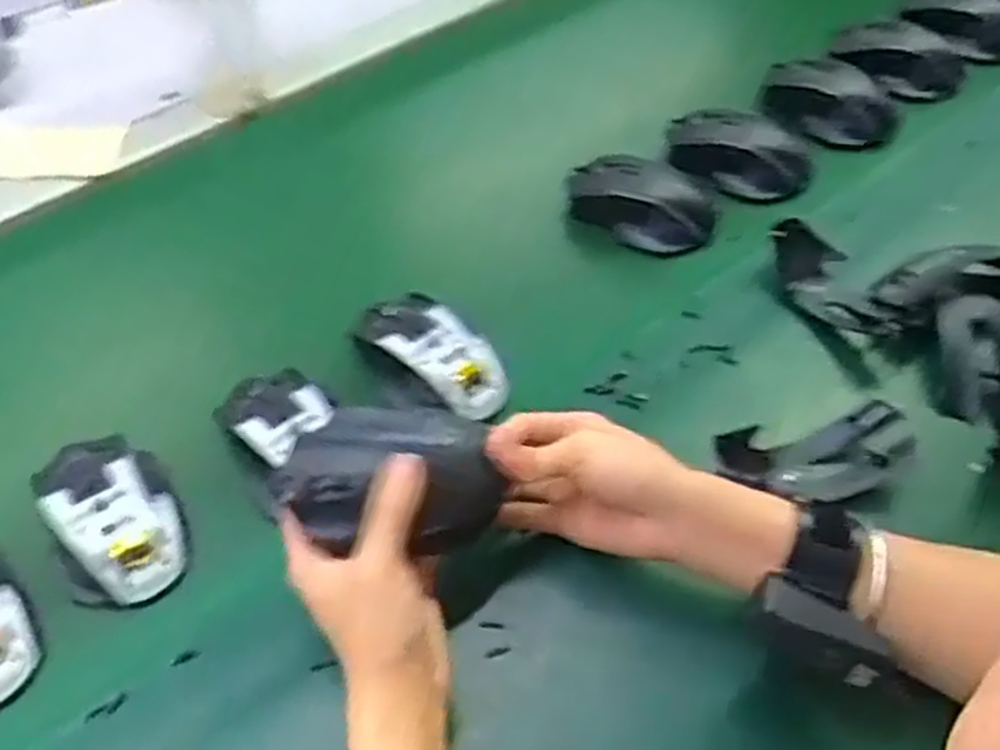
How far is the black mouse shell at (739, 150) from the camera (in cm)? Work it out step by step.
Edge pixels: (671, 121), (806, 189)
Real size ≈ 12.2 cm
Size in the image = √((806 − 671)² + (189 − 121)²) = 151 px
Focal length ≈ 980 px
Distance from the camera = focal length × real size / size in the image = 980 × 12.2 / 151 = 79.2 cm
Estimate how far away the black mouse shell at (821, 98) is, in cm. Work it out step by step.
Edge pixels: (768, 72), (894, 134)
Real size ≈ 11.8 cm
Size in the image = √((894 − 768)² + (134 − 72)²) = 140 px
Distance from the camera = focal length × real size / size in the image = 980 × 11.8 / 140 = 82.6 cm
